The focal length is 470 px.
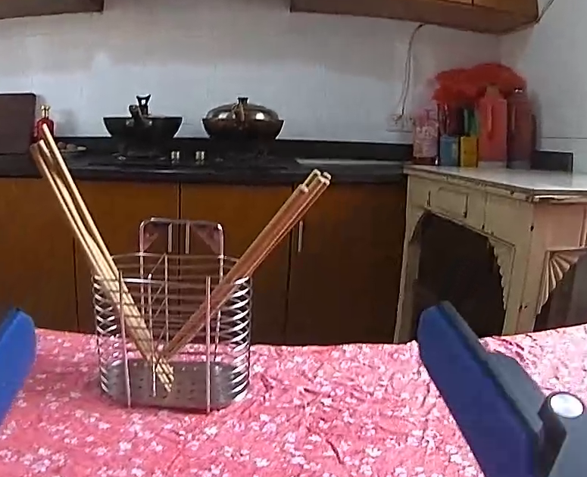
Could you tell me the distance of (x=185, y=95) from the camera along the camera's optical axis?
1948 millimetres

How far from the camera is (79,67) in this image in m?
1.85

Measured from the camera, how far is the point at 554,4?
1.61m

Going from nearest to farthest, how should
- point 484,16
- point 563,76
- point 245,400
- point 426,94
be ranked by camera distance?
point 245,400, point 563,76, point 484,16, point 426,94

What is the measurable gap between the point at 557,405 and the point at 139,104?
5.791ft

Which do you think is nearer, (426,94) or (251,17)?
(251,17)

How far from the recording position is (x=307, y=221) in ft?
5.13

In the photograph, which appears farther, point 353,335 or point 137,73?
point 137,73

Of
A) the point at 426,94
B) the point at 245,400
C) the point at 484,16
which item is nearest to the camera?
the point at 245,400

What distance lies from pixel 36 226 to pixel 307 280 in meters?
0.96

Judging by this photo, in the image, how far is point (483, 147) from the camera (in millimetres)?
1829

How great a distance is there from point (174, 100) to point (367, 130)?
35.06 inches

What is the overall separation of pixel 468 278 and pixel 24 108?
1965mm

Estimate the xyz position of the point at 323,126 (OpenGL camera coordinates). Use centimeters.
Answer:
(14.2, 50.4, -206.3)

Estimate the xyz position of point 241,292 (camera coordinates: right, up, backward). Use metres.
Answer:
(-0.045, -0.048, -0.412)

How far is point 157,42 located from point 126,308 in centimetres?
180.2

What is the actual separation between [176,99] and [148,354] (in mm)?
1736

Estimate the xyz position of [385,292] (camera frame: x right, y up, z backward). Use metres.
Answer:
(0.333, -0.198, -1.662)

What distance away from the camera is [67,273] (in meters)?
1.49

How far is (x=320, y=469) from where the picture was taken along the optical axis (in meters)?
0.34

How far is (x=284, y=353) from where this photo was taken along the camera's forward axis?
0.54 meters

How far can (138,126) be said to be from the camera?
1571 millimetres

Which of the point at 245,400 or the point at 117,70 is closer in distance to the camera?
the point at 245,400
